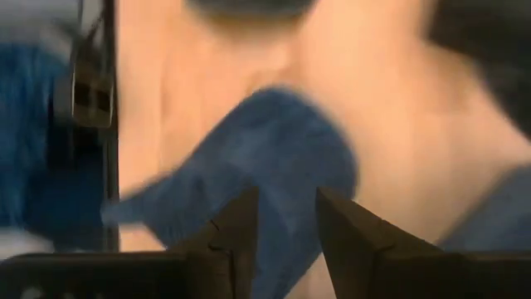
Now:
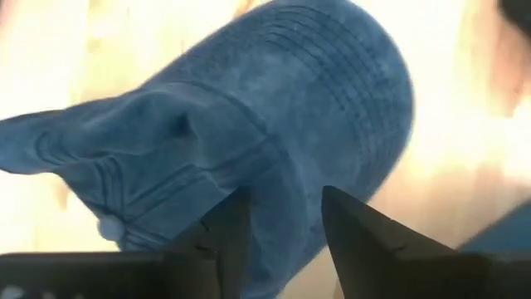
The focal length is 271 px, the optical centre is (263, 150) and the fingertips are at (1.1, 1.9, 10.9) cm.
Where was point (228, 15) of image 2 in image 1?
[238, 97]
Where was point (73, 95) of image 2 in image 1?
[157, 156]
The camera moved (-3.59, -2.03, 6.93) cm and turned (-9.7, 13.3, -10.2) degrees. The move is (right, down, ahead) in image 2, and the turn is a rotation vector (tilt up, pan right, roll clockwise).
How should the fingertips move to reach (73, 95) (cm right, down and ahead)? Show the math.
In image 1: (157, 156)
Lens distortion: small, but there's too little parallax to triangulate reliably
Depth by eye ≈ 17.5 cm
Right of the camera ≈ -12.5 cm
Down from the camera ≈ -3.6 cm
From the fingertips = (right, down, depth) − fingertips = (-12.5, -3.6, 17.5) − (1.1, 1.9, 10.9) = (-13.6, -5.5, 6.6) cm
If I closed now, would that point be between the fingertips? no
